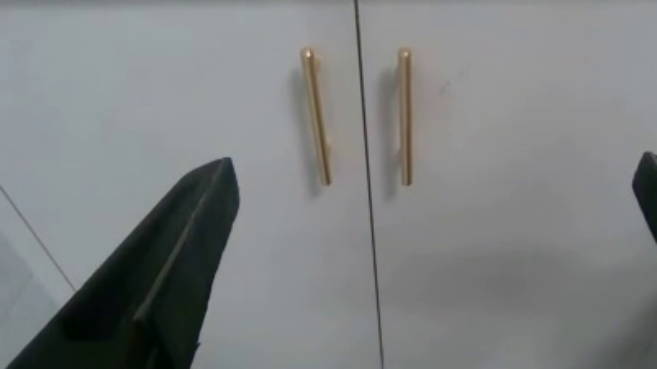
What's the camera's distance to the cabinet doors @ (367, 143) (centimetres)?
54.9 centimeters

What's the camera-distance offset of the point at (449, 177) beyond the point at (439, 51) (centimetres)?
10.5 centimeters

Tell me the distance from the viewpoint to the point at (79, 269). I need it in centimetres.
72.1 centimeters

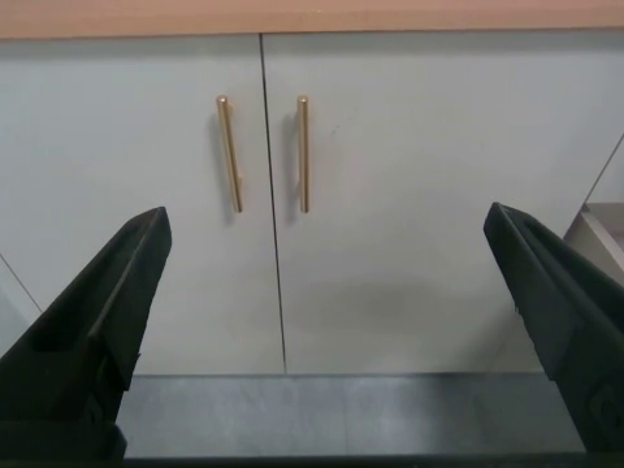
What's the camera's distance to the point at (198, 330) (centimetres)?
75.0 centimeters

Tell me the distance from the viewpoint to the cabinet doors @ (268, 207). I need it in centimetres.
55.7 centimeters

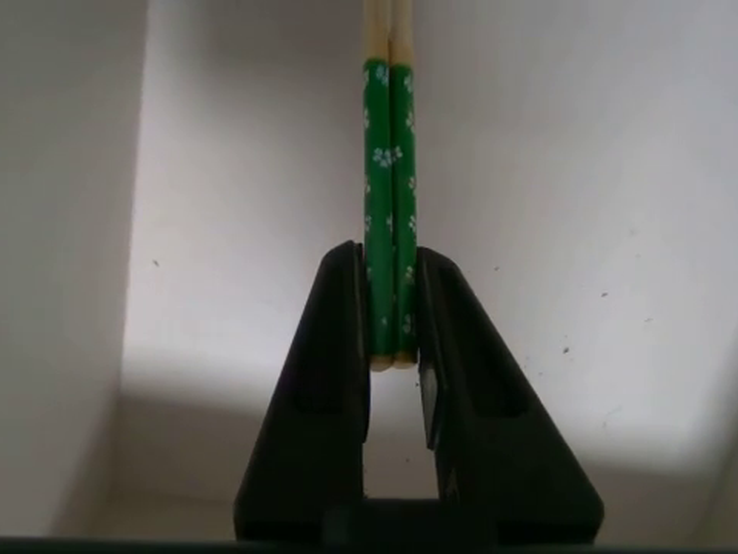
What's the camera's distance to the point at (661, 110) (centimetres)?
22.5 centimeters

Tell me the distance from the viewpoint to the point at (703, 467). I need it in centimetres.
28.6 centimeters

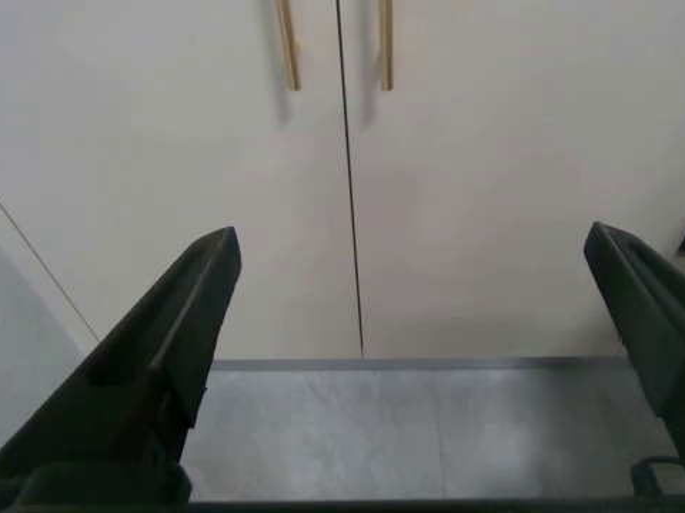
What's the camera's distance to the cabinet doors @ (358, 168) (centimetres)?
50.7 centimeters

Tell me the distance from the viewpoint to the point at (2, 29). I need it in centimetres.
42.8 centimeters

